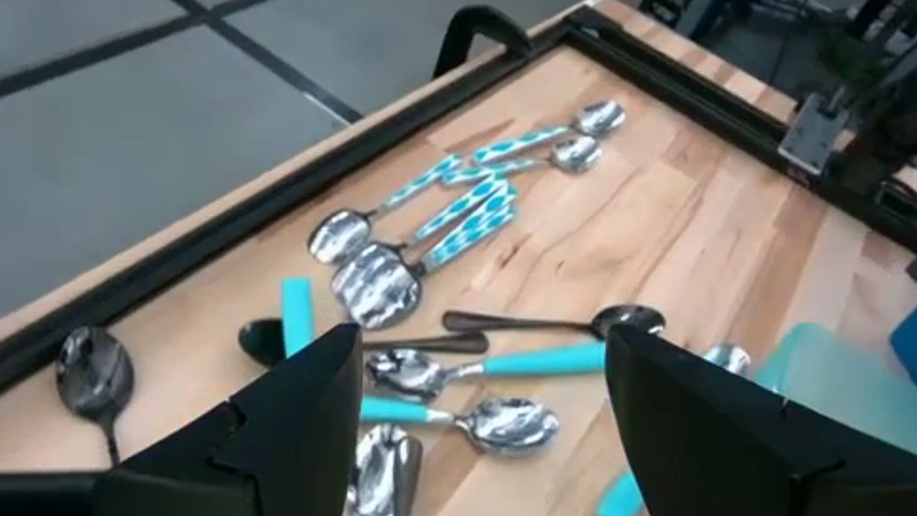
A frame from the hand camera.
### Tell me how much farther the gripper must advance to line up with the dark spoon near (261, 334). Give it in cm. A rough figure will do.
24

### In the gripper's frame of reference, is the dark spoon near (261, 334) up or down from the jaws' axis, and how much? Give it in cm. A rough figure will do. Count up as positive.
-13

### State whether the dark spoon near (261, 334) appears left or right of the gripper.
left

